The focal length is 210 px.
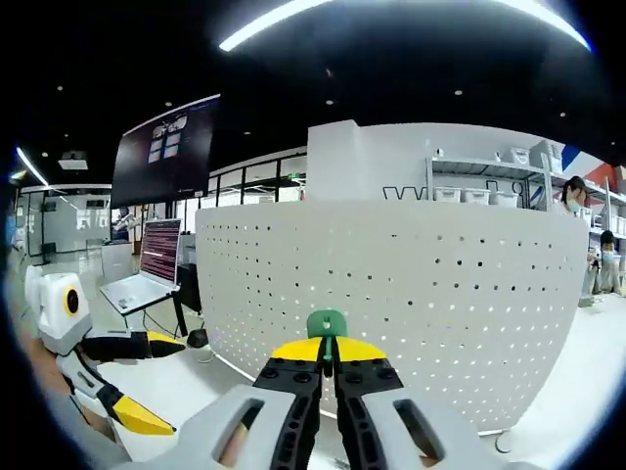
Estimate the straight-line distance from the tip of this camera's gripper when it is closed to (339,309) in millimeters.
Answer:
136

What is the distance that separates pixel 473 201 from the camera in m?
1.643

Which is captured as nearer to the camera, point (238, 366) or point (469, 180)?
point (238, 366)

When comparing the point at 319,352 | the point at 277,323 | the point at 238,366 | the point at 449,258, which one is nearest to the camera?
the point at 319,352

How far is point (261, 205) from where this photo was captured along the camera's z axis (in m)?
0.307

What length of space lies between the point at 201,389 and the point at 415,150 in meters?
2.921

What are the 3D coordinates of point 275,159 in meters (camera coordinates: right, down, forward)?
(-0.995, -1.635, 3.839)

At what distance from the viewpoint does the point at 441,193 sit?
1775mm

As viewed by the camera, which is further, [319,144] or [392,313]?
[319,144]

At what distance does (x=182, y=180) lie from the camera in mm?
511

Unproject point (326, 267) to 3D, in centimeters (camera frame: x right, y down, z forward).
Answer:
(0.1, 3.4, 26.4)

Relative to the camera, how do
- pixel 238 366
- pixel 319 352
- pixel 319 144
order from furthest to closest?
pixel 319 144, pixel 238 366, pixel 319 352

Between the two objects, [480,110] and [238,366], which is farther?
[480,110]

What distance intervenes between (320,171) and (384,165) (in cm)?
89.8

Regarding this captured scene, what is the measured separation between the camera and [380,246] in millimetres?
231

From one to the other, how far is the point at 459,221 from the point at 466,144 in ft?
9.028

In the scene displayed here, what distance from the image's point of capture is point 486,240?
17.5 centimetres

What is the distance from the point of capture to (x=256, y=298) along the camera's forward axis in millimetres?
327

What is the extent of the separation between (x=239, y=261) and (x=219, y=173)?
523.0cm

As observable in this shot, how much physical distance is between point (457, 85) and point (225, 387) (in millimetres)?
2839

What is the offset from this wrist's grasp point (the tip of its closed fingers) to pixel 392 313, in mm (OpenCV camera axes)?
(69, 32, 101)

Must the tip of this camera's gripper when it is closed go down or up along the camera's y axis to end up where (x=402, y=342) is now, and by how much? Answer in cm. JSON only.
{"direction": "down", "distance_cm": 7.1}

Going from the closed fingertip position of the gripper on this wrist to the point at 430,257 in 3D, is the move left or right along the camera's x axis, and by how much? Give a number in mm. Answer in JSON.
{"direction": "right", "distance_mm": 104}

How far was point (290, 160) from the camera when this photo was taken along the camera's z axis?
12.409 feet

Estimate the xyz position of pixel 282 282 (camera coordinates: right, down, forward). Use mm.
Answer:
(-64, 62, 299)

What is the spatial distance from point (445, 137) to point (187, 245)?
4.022 m

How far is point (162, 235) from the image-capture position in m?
0.621
